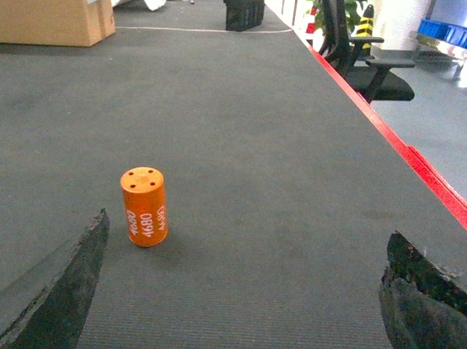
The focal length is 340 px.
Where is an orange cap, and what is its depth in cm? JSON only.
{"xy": [144, 207], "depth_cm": 35.0}
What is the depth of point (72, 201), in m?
0.449
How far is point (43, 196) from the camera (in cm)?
45.7
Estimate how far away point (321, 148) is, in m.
0.591
